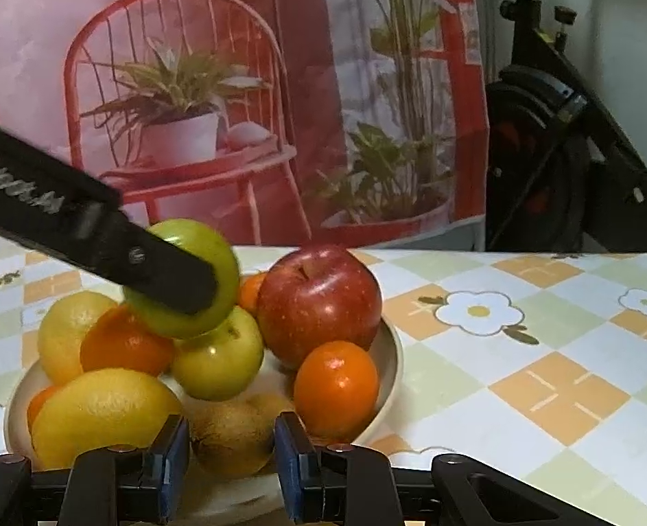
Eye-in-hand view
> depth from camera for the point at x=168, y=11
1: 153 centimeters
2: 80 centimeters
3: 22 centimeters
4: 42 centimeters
2
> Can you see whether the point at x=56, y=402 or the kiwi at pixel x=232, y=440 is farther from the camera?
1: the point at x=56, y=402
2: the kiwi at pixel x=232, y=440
1
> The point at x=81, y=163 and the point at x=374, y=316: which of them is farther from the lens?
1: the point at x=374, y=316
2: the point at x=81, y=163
2
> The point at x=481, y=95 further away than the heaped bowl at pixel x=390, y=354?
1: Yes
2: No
1
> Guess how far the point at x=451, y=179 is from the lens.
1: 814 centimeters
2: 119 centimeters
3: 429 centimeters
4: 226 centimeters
2
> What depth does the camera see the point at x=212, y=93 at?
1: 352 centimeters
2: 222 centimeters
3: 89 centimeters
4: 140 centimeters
3
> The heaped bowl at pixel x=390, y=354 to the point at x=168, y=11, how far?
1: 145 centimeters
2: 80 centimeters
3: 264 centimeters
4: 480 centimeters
2
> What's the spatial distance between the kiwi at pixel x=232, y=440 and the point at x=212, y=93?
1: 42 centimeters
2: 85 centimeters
2
